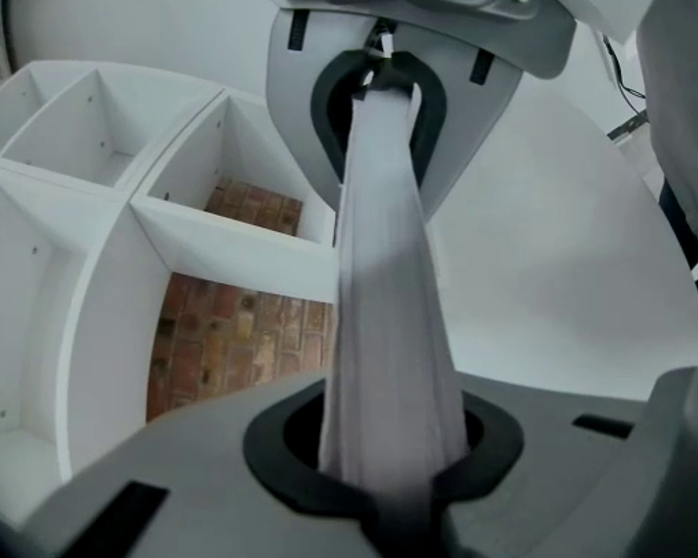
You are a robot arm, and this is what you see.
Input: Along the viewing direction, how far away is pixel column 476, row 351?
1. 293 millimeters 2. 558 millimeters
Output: 1
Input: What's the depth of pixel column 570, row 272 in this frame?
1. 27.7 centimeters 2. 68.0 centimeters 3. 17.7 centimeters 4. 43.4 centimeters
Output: 3
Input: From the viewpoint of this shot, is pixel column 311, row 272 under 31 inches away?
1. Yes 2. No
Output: 1
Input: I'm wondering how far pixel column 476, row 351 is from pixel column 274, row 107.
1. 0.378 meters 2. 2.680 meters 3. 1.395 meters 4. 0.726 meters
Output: 1
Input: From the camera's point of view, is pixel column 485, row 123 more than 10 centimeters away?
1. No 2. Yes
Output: 1
